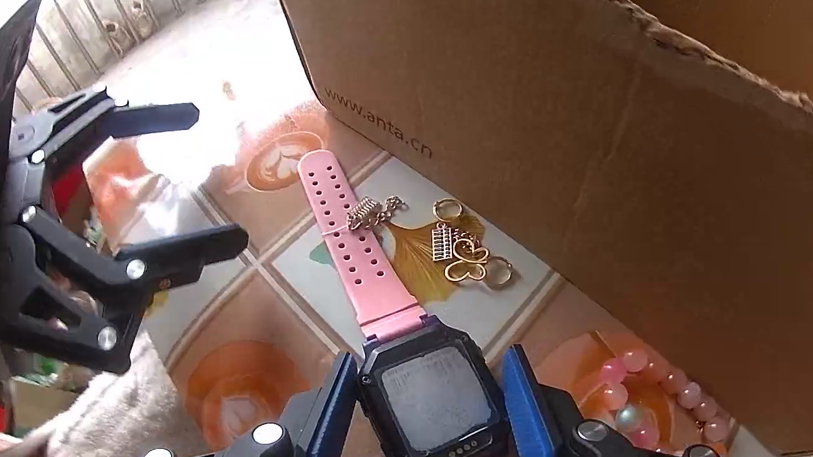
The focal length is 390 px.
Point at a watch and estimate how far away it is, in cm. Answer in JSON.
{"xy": [432, 401], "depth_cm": 11.1}
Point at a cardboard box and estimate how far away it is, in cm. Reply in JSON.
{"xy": [573, 57], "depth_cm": 7.1}
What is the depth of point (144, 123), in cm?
16.5
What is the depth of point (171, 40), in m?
1.430
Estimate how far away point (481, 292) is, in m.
0.154
